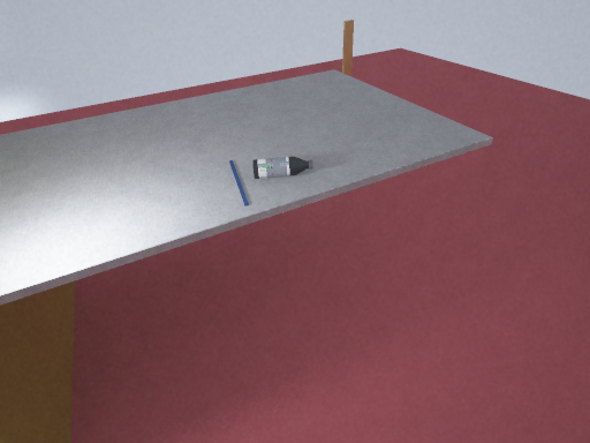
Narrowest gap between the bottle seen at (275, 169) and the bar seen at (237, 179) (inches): 2
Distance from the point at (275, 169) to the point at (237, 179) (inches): 5
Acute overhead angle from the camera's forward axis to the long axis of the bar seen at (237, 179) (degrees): 15
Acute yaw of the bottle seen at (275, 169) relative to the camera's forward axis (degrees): 88
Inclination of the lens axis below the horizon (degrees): 38
